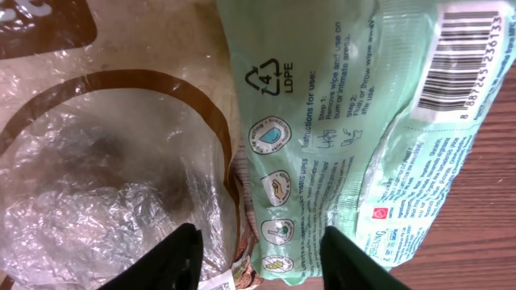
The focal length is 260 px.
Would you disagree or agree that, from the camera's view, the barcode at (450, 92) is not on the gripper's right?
disagree
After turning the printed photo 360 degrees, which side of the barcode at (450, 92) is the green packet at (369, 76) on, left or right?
left
